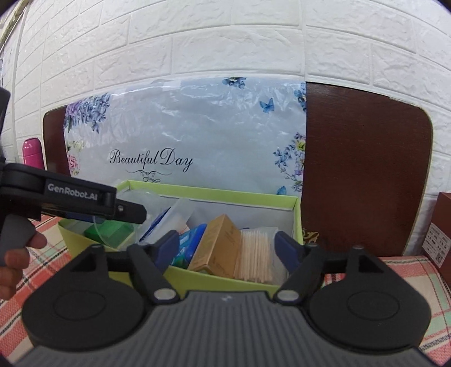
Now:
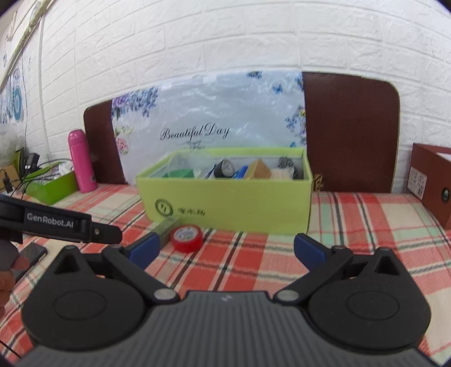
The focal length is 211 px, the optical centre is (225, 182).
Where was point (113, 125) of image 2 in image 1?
[65, 138]
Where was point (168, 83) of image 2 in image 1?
[123, 90]
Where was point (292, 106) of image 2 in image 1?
[286, 133]
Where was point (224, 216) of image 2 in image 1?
hidden
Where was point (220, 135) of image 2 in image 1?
[180, 167]
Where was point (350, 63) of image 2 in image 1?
[374, 77]
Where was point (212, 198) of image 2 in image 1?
hidden
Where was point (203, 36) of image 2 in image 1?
[173, 27]
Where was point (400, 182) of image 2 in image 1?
[413, 239]
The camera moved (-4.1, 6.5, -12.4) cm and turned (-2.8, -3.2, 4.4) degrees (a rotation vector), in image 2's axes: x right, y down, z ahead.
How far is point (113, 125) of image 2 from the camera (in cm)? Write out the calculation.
In image 1: (65, 138)
Lens distortion: too large to triangulate
Depth ~ 50.4 cm
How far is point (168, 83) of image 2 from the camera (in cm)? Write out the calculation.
In image 1: (123, 90)
Lens distortion: too large to triangulate
Depth ~ 42.8 cm
